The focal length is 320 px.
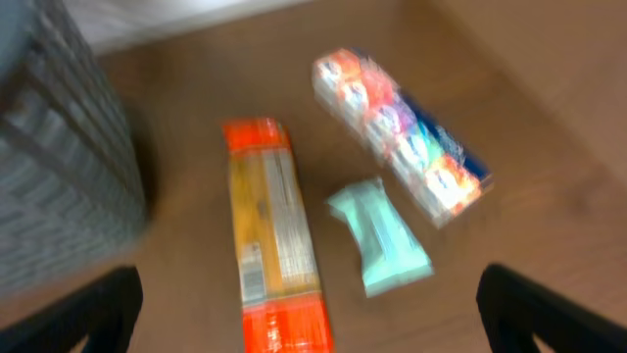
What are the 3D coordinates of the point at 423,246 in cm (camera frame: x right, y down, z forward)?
(13.7, 8.6, 38.3)

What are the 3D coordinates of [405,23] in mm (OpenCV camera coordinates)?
(169, -272, 567)

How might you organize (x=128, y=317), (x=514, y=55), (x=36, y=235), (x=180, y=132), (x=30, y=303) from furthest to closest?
1. (x=514, y=55)
2. (x=180, y=132)
3. (x=30, y=303)
4. (x=36, y=235)
5. (x=128, y=317)

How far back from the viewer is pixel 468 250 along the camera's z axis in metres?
0.382

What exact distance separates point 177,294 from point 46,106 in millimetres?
236

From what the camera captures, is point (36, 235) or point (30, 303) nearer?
point (36, 235)

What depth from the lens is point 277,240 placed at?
0.354 m

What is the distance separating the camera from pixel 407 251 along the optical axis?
0.351 metres

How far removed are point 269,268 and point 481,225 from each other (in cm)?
26.6

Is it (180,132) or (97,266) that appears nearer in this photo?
(97,266)

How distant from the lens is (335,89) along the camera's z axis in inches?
17.15

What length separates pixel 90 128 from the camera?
0.260 m

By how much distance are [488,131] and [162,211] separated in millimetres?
464

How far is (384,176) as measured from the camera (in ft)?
1.398

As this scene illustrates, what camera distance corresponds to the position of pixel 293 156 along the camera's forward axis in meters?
0.437

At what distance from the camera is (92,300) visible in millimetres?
75

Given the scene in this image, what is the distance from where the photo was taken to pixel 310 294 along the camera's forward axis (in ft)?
1.089

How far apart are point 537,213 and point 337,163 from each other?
0.869ft

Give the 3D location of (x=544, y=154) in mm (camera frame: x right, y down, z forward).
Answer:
(331, -29, 446)

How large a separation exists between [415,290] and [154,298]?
29.4 cm

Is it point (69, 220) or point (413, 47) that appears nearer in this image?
point (69, 220)

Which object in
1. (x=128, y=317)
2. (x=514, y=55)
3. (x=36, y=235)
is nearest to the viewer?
(x=128, y=317)

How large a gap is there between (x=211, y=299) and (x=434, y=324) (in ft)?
0.811
